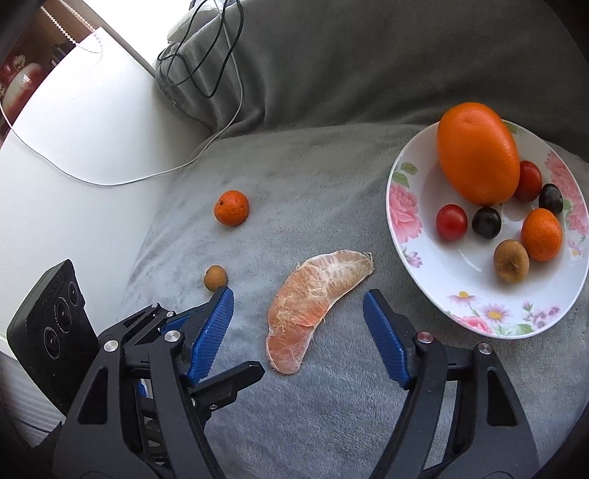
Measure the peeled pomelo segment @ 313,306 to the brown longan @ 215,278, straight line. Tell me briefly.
11.2 centimeters
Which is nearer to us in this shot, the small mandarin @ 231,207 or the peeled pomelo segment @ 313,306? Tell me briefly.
The peeled pomelo segment is nearer.
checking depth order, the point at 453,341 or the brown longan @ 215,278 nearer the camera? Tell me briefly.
Closer: the point at 453,341
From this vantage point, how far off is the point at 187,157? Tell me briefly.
I'd say 42.6 centimeters.
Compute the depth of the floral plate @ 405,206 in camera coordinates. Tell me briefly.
Estimated at 14.6 centimeters.
